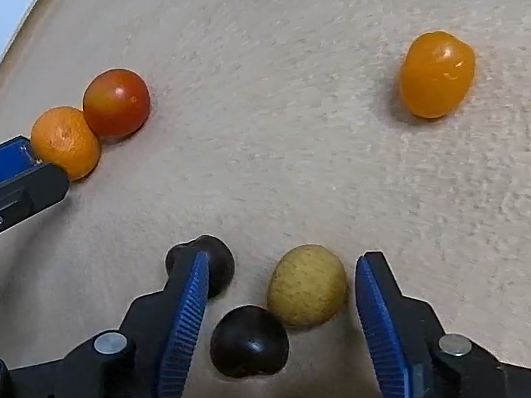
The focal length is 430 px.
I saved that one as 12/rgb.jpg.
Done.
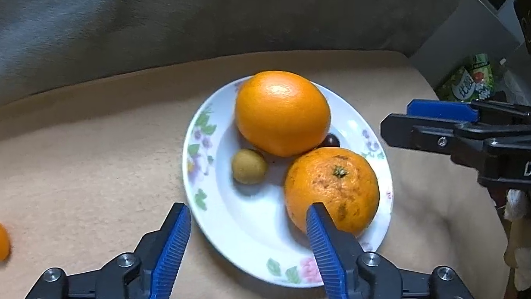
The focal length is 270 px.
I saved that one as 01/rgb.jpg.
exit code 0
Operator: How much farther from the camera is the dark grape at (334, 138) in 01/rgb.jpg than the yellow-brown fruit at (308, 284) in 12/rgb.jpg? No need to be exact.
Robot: 8 cm.
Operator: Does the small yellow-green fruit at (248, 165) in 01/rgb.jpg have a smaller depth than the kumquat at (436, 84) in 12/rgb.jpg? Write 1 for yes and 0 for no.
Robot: 0
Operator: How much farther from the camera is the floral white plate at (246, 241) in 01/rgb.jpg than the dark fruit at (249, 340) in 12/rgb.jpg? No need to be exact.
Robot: 4 cm.
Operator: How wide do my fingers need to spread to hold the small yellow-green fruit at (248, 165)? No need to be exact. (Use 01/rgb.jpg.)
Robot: About 3 cm.
